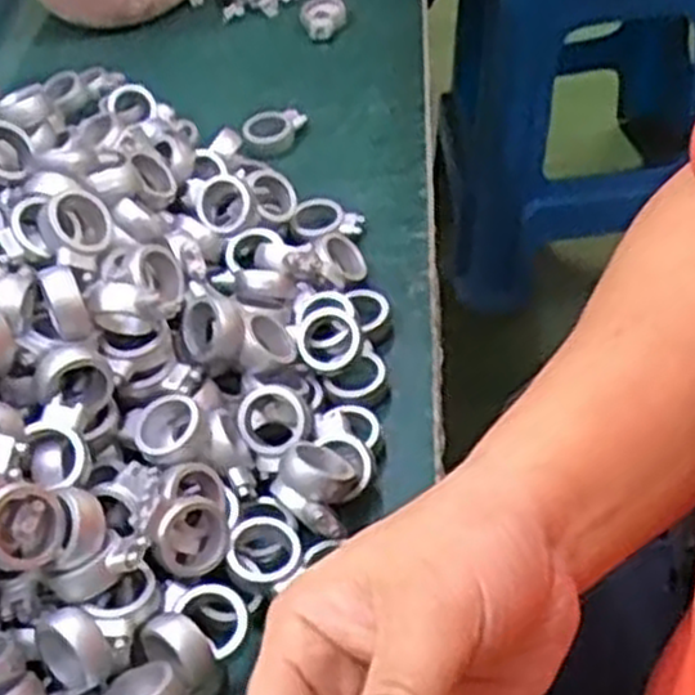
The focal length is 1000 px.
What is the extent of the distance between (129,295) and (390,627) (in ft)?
0.53

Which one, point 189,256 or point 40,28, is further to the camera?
point 40,28

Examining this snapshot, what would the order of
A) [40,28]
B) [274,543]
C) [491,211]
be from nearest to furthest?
[274,543]
[40,28]
[491,211]

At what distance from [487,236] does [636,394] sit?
89.5 centimetres

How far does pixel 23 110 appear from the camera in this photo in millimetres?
429

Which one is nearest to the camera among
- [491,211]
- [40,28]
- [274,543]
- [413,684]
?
[413,684]

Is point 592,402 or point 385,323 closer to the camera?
point 592,402

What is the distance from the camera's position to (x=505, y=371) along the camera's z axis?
4.271ft

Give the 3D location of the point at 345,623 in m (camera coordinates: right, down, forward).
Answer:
(-0.001, 0.073, 0.256)

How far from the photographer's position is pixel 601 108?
1446mm

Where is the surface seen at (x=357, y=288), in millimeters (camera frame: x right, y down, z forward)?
(4, -24, 428)

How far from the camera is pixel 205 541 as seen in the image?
13.15 inches

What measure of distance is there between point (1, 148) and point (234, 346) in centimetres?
14.0

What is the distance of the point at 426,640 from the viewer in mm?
236

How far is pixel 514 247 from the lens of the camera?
4.038 feet

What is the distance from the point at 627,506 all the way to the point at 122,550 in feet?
0.52

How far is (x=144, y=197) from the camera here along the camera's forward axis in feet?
1.37

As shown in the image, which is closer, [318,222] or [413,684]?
[413,684]

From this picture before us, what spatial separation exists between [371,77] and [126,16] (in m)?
0.15

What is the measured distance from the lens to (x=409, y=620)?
23.9cm

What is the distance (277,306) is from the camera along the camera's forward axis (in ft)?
1.34

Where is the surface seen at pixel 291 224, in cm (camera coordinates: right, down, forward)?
(-2.5, -5.5, 45.9)

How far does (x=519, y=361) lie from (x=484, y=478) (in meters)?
1.04
